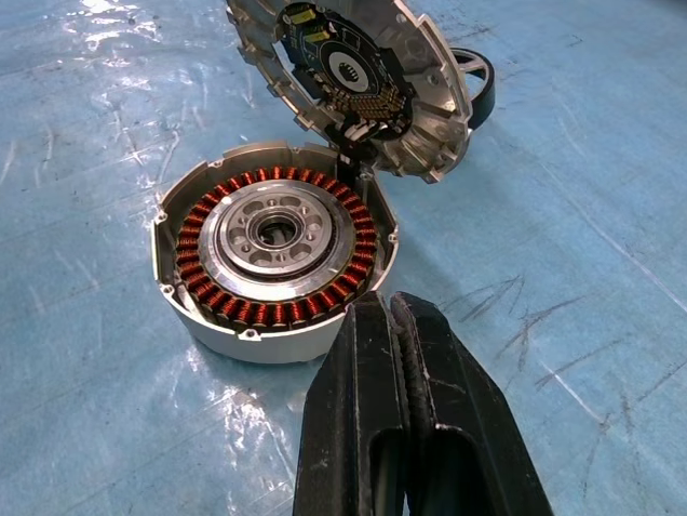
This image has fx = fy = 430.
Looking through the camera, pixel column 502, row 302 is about 18.3 centimeters away.
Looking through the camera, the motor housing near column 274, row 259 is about 15.4 centimeters away.
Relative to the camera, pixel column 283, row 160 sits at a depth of 18.7 centimeters.
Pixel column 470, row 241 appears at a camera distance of 20.1 centimeters.
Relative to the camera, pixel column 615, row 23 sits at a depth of 32.4 centimeters.
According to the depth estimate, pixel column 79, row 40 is 29.2 centimeters from the camera.
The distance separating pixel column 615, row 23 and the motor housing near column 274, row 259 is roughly 33.8 centimeters.
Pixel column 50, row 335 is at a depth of 16.7 centimeters.
